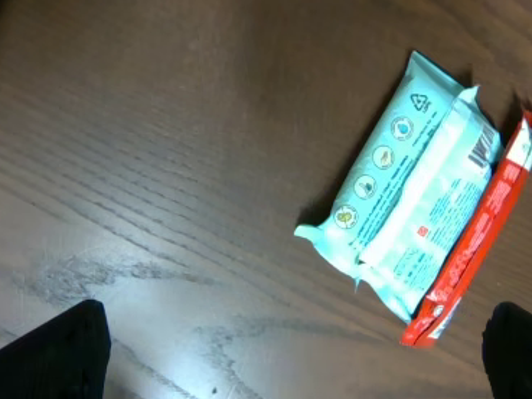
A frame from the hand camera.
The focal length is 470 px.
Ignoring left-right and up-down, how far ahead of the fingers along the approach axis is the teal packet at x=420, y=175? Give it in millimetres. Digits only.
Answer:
154
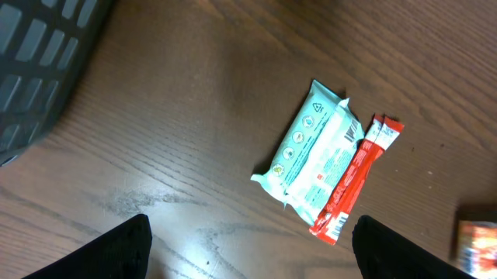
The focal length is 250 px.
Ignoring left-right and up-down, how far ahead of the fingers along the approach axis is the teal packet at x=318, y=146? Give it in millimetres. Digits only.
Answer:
154
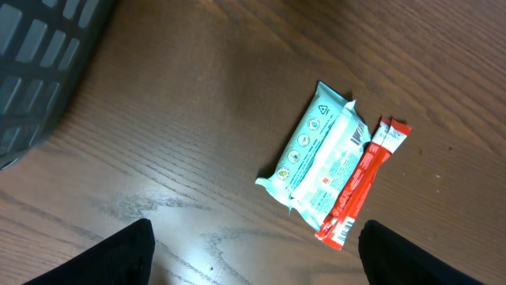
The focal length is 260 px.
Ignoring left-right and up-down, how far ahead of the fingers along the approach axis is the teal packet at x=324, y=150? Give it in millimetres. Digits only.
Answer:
154
